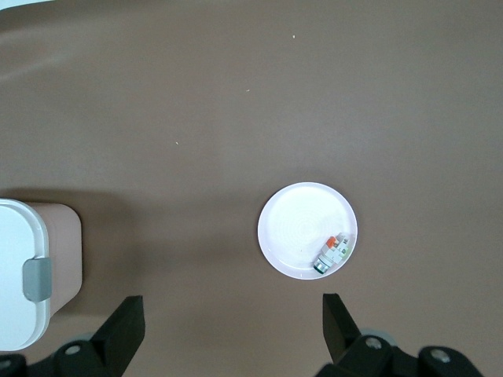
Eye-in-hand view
Are the gripper fingertips closer than 40 inches to the whitish component at [334, 253]?
Yes
